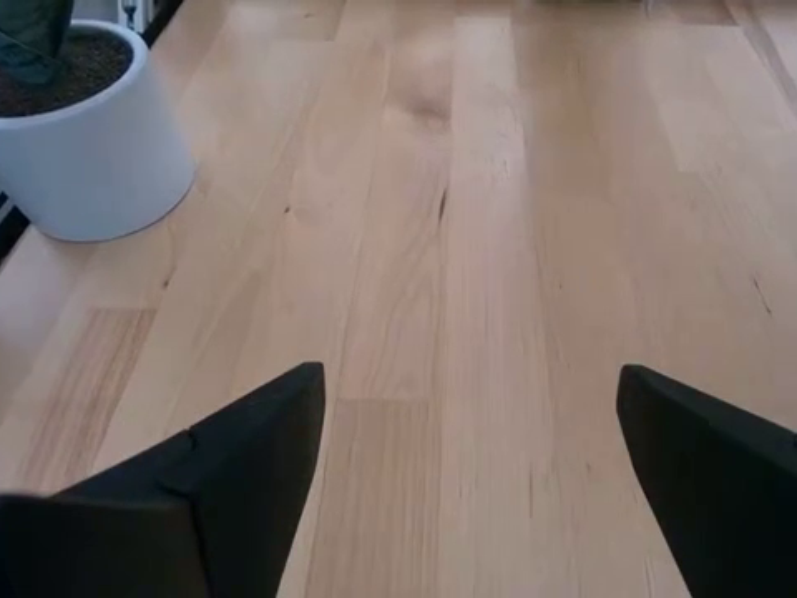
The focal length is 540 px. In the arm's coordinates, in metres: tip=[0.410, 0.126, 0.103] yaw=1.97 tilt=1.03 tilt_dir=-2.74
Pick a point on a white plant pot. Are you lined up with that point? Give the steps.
White plant pot: at (67, 135)
Spot straight below the gripper: (459, 542)
Gap right in the image ≈ -0.174 m
Gap up in the image ≈ 0.155 m
Image right, in the arm's axes = (cos(yaw), sin(yaw)) = (cos(1.97), sin(1.97)) = (-0.389, 0.921)
Image up, in the arm's axes = (-sin(yaw), cos(yaw)) = (-0.921, -0.389)
Move = gap right × image right + gap up × image up = -0.174 × (-0.389, 0.921) + 0.155 × (-0.921, -0.389) = (-0.075, -0.221) m
Goal = tip + move = (0.410, 0.126) + (-0.075, -0.221) = (0.335, -0.095) m
Length of the move = √((-0.075)² + (-0.221)²) = 0.233 m
Lined up (within 0.02 m)? 0.233 ≥ 0.02, so no
